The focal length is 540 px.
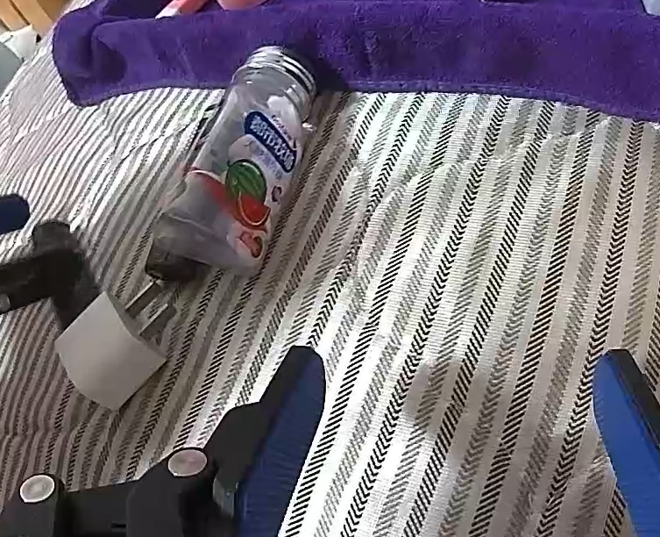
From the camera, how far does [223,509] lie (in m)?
0.077

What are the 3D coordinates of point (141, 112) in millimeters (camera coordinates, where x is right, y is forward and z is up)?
(-102, 264, 78)

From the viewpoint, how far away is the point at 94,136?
278 mm

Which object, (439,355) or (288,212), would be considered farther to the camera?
(288,212)

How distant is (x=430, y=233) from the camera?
0.163 meters

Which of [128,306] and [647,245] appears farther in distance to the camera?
[128,306]

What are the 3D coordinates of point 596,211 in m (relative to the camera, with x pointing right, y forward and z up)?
(0.077, 0.142, 0.016)

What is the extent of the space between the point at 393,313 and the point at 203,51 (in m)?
0.149

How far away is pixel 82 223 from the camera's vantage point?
244 millimetres

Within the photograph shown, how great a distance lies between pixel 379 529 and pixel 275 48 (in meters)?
0.165

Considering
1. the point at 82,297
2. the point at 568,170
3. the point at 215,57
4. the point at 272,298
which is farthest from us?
the point at 215,57

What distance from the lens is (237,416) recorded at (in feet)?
0.316

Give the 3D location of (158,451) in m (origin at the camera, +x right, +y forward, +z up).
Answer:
(-0.060, 0.169, -0.061)

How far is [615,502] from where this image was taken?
108 millimetres

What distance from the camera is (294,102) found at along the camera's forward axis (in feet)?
0.603

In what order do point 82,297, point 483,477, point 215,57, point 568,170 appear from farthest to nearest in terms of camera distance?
point 215,57 > point 82,297 > point 568,170 > point 483,477

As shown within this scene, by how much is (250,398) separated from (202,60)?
15.1 cm

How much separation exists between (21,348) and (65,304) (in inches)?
2.12

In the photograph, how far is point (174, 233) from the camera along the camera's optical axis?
0.569 ft

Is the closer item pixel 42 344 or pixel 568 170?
pixel 568 170

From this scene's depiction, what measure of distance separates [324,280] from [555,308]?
7.1cm

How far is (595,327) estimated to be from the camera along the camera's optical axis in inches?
5.08

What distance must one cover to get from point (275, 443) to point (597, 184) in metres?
0.118
